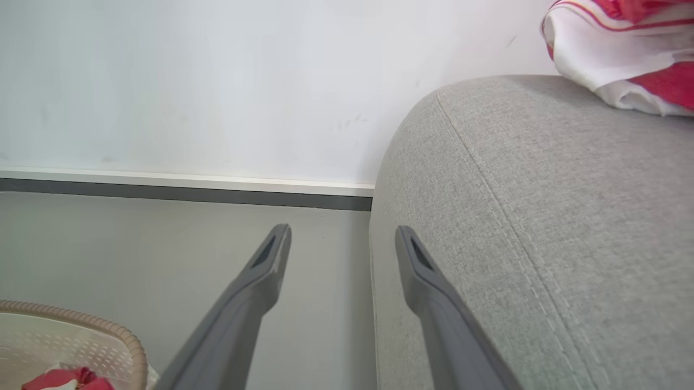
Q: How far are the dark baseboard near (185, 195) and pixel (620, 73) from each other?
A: That's roughly 67.4 centimetres.
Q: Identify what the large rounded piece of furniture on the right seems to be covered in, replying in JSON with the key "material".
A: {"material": "fabric"}
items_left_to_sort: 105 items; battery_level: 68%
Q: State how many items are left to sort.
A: There are 105 items left to sort.
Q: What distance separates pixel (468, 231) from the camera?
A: About 14.9 centimetres.
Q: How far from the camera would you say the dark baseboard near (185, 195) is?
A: 57.2 centimetres or so.
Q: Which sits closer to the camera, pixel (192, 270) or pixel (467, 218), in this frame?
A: Pixel (467, 218) is nearer.
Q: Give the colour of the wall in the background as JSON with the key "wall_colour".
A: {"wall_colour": "white"}
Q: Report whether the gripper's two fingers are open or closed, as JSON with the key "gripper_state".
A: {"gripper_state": "open"}
